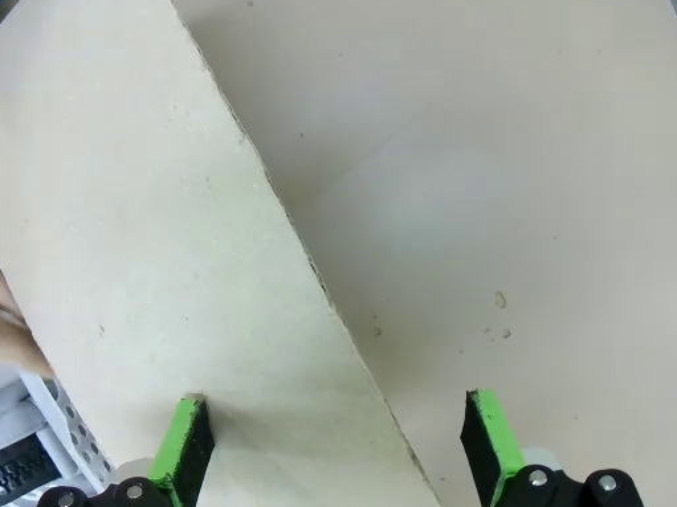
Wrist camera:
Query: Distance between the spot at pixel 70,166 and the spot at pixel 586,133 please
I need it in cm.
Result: 28.0 centimetres
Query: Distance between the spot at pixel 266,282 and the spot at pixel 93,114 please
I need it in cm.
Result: 7.4 centimetres
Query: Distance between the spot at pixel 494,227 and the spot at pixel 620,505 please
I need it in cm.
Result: 20.8 centimetres
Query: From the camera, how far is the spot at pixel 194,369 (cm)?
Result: 13.4 centimetres
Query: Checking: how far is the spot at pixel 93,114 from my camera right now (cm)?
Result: 12.6 centimetres
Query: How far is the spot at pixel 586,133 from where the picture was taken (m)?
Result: 0.269 metres
